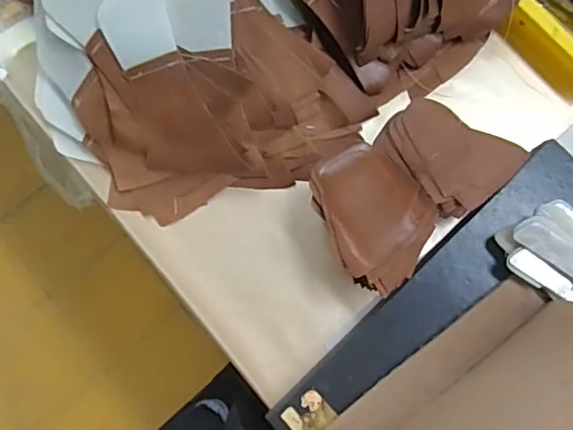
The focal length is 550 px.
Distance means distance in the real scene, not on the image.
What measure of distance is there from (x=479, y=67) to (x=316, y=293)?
235 mm

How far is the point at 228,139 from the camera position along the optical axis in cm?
43.1

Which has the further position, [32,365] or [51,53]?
[32,365]

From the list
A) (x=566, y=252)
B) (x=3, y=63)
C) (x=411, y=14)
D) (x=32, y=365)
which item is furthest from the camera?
(x=32, y=365)

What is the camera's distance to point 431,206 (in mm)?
368

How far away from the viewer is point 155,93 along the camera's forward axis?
1.373ft

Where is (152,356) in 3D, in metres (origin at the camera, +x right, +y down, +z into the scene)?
(-0.265, 0.286, 1.164)

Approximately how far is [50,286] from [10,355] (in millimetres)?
194

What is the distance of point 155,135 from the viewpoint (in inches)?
17.06

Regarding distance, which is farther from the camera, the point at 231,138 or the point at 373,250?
the point at 231,138

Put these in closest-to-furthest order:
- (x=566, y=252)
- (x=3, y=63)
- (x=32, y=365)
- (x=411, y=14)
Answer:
(x=566, y=252), (x=411, y=14), (x=3, y=63), (x=32, y=365)

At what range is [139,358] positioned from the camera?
1164mm

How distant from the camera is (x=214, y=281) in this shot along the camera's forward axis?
447 millimetres

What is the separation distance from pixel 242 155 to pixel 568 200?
25.4 cm

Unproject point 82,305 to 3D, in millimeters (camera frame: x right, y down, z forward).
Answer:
(-414, 186, 1207)

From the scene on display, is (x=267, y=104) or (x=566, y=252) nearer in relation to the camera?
(x=566, y=252)

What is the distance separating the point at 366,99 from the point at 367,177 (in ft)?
0.333

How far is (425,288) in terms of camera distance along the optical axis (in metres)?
0.401

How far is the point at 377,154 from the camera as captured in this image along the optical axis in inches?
14.94

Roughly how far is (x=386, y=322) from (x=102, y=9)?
300mm

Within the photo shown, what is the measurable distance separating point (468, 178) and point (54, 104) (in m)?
0.331

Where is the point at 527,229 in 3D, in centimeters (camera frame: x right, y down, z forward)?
(17.0, 1.0, 36.8)

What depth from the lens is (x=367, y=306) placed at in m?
0.427
